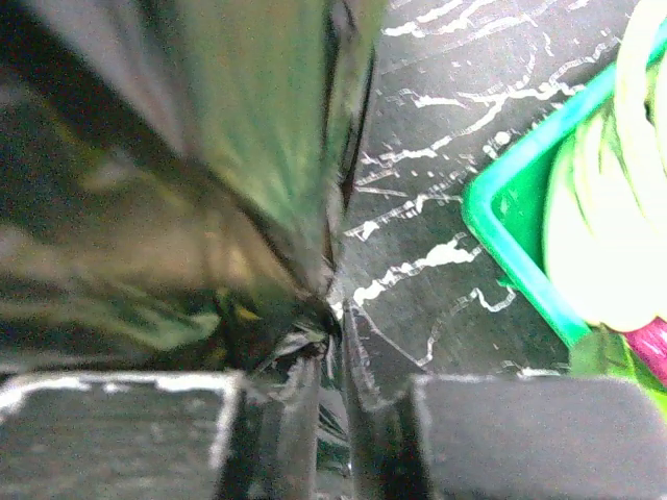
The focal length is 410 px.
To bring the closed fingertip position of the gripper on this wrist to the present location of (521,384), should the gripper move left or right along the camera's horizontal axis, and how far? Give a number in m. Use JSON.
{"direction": "right", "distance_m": 0.017}

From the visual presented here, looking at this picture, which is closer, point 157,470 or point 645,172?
point 157,470

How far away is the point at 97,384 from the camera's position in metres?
0.04

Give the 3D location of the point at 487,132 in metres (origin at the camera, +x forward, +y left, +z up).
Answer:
(0.265, -0.097, 0.079)

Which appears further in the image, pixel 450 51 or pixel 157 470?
pixel 450 51

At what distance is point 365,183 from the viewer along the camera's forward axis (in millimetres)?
265

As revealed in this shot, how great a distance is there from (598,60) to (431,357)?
0.732 feet

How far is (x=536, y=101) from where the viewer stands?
26.5 centimetres

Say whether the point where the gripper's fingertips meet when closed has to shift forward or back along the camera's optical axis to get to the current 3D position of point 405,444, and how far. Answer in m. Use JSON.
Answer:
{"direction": "back", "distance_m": 0.095}

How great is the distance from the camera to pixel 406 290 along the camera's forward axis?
0.27 meters

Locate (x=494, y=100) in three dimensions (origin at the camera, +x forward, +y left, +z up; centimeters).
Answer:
(26.5, -10.2, 10.0)

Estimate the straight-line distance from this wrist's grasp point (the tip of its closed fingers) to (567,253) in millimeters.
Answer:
132

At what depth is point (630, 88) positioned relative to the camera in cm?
17.6

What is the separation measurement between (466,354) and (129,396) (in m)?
0.26

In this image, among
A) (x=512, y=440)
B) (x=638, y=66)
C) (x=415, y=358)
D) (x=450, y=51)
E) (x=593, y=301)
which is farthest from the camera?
(x=450, y=51)

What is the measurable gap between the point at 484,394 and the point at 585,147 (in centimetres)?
20.9

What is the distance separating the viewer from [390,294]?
266 millimetres

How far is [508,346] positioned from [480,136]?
0.14 metres

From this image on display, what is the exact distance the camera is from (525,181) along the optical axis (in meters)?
0.26

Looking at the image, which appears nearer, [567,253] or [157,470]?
[157,470]

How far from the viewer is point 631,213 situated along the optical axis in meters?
0.18

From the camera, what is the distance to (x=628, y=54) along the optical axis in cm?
17.7

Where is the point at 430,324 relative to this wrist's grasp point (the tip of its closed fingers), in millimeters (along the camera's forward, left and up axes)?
(118, -63, -26)

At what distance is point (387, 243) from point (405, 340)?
65 mm

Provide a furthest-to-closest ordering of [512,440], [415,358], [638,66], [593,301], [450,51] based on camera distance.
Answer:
[450,51] → [593,301] → [638,66] → [415,358] → [512,440]

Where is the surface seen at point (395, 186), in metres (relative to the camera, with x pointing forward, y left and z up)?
(0.265, -0.038, 0.044)

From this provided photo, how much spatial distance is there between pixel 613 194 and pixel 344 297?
6.17 inches
